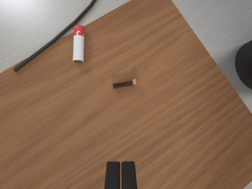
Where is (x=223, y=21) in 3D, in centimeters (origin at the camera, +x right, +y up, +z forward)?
(15.6, 11.7, 30.3)

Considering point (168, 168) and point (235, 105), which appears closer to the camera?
point (168, 168)

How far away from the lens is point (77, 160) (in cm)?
25.0

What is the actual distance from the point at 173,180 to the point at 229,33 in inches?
9.42

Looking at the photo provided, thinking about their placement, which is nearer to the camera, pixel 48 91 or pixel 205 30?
pixel 48 91

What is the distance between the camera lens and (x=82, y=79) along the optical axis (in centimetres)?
26.5

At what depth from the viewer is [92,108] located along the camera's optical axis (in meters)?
0.261

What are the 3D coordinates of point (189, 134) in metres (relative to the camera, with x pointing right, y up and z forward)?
(0.091, -0.057, 0.271)

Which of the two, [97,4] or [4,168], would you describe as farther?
[97,4]

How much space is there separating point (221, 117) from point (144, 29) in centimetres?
17.4

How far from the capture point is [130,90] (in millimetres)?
271

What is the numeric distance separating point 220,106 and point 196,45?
0.100m

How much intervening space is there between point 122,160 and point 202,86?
0.519 ft

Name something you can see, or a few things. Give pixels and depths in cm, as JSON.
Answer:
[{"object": "battery", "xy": [78, 44], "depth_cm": 25.7}, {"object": "bolt", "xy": [126, 84], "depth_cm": 26.2}]

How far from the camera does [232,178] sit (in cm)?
27.0

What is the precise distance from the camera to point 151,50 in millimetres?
283

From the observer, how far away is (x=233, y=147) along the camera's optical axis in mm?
276

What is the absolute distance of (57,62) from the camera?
265mm
